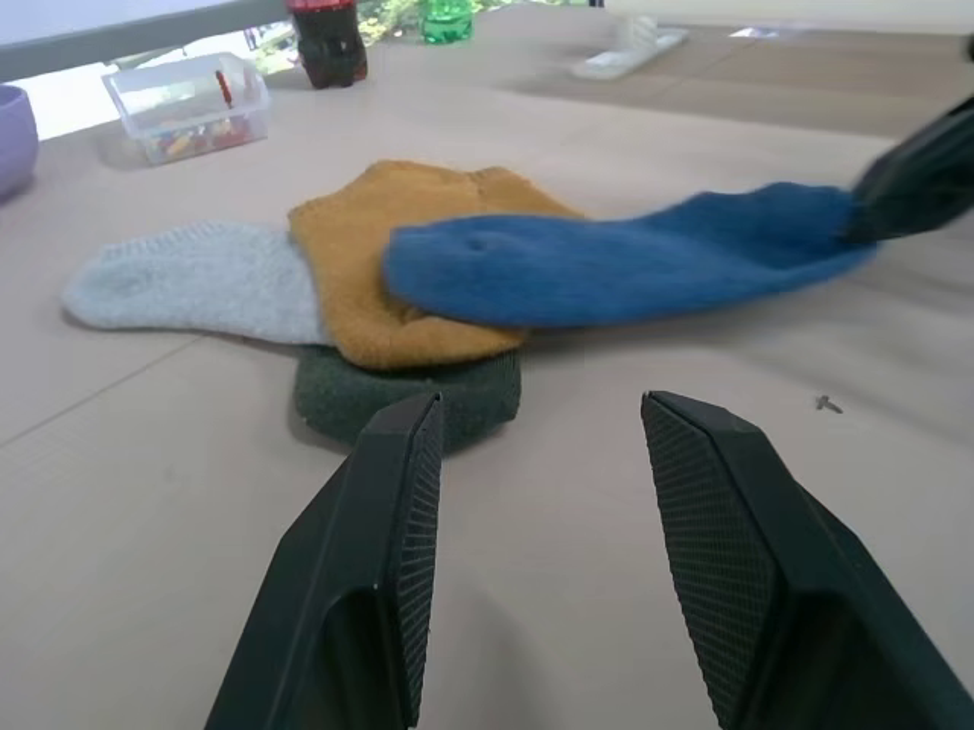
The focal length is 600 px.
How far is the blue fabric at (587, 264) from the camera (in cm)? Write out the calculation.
Real size ~ 16.0 cm
Edges: (390, 287), (839, 237)
Size in the image = sqrt((839 - 390)**2 + (287 - 237)**2) = 452 px
Distance = focal length * real size / size in the image = 600 * 16.0 / 452 = 21.2 cm
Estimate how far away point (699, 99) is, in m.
0.43
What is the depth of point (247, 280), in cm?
25.6
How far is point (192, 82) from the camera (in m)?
0.46
